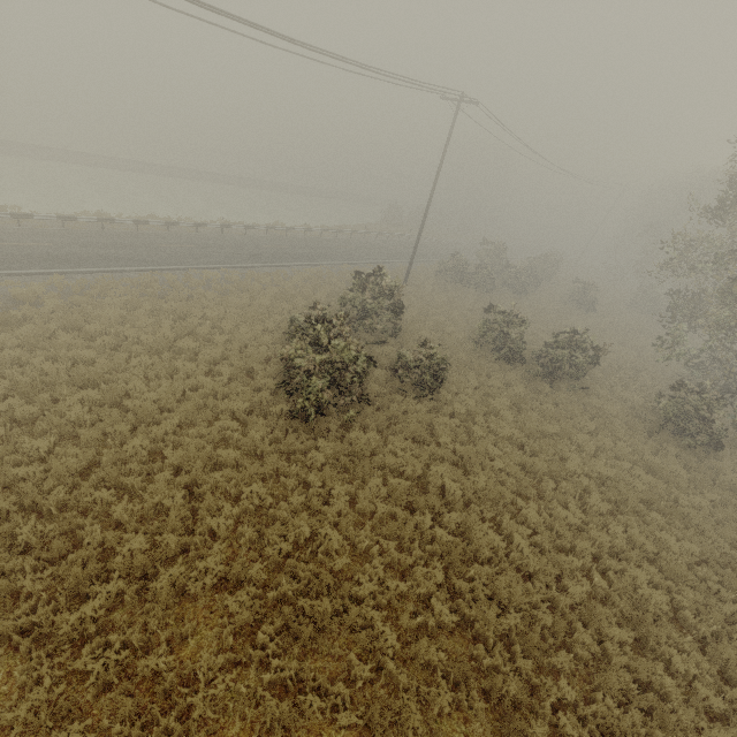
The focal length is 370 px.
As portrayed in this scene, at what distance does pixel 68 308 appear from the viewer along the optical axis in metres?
14.6

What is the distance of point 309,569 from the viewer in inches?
308

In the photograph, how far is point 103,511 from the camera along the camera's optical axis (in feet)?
26.9

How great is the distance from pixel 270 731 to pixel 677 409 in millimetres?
17993

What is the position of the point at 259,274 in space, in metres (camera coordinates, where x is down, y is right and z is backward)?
(-5.82, -6.75, -22.84)

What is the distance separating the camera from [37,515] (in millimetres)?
7832

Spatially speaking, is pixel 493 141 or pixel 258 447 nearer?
pixel 258 447

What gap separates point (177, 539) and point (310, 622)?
331cm

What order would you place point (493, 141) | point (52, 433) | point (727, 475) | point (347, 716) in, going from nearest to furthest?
point (347, 716) < point (52, 433) < point (727, 475) < point (493, 141)

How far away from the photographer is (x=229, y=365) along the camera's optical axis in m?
13.5

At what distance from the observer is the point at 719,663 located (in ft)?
26.6

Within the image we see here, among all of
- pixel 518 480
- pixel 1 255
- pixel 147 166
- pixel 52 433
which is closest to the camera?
pixel 52 433

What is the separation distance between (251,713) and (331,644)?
1739 millimetres

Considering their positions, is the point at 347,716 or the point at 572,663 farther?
the point at 572,663

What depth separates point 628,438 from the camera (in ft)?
50.6

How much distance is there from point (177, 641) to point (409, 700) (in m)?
4.08

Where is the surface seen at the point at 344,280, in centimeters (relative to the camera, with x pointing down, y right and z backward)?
(-619, -166, -2589)

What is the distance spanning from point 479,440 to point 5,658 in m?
12.0

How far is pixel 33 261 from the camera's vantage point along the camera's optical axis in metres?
17.3

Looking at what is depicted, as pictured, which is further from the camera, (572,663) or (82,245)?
(82,245)

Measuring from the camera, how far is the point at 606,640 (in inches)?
319

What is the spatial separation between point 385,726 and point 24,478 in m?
9.14
